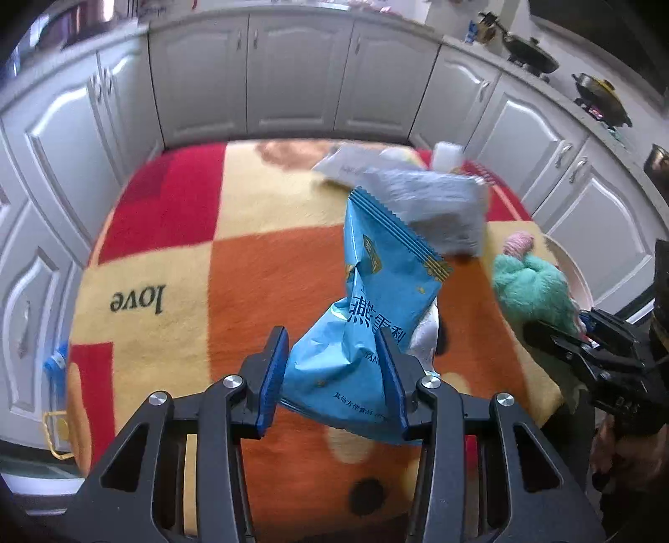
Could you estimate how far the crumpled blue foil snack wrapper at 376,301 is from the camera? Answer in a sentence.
The estimated depth of the crumpled blue foil snack wrapper at 376,301 from the camera is 119 millimeters.
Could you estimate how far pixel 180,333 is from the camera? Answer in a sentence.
The estimated depth of pixel 180,333 from the camera is 154 millimeters.
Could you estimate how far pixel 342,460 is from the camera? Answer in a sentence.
The estimated depth of pixel 342,460 from the camera is 126 millimeters.
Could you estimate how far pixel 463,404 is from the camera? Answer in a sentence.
The estimated depth of pixel 463,404 from the camera is 64 millimeters.
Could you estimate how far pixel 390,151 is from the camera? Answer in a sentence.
The estimated depth of pixel 390,151 from the camera is 273 millimeters.
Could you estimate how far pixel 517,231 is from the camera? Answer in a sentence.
The estimated depth of pixel 517,231 from the camera is 276 millimeters.
